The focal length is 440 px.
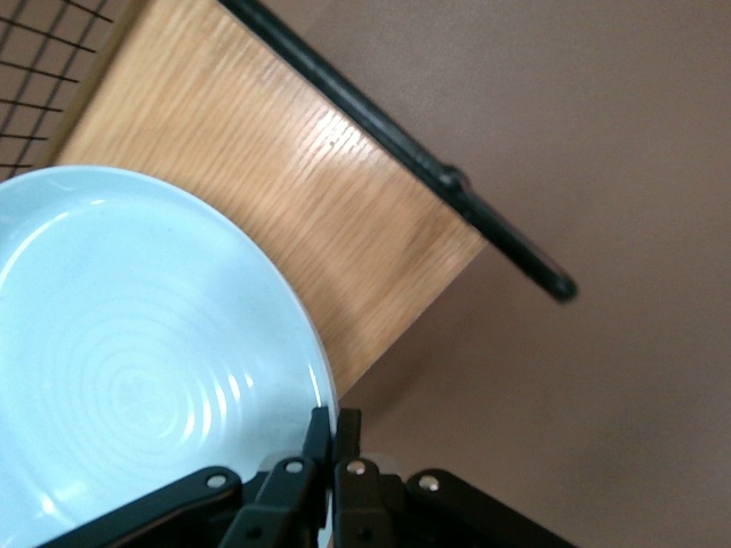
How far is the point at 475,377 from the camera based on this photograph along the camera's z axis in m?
0.343

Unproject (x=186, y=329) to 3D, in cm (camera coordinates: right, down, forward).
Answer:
(-6.8, 2.0, 16.5)

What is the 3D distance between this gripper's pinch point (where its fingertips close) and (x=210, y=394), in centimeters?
5.2

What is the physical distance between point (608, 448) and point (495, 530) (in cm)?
30.7

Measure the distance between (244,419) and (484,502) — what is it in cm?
9.9

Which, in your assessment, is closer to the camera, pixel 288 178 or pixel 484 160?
pixel 288 178

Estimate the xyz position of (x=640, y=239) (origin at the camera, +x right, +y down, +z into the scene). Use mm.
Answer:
(189, -26, 306)

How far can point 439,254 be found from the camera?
0.542 ft

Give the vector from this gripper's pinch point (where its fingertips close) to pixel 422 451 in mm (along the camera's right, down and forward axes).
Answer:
(55, 85, 199)

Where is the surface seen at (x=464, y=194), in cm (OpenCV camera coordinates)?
(4.9, -4.2, 22.6)

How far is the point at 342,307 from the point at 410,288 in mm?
28

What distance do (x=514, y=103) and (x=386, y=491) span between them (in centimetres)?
26.8

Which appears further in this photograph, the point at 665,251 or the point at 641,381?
the point at 641,381

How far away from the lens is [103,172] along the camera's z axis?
0.146 metres

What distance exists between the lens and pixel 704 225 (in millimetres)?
299

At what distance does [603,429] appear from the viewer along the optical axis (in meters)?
0.340

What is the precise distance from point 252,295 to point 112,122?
8.6 cm

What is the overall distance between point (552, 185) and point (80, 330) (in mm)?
287

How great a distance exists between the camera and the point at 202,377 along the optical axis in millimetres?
168

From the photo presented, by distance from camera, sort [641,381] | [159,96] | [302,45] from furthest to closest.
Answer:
[641,381], [302,45], [159,96]

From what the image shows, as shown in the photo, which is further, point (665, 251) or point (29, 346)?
point (665, 251)

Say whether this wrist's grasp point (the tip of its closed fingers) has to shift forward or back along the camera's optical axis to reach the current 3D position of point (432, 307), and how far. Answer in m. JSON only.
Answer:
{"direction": "forward", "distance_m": 0.170}

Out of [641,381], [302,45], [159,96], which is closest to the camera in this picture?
[159,96]

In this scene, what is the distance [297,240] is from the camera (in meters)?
0.170

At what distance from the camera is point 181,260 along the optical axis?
0.520 feet

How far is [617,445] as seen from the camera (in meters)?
0.342

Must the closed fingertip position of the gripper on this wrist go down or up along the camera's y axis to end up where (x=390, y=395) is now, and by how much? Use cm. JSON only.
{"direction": "down", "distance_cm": 3.6}
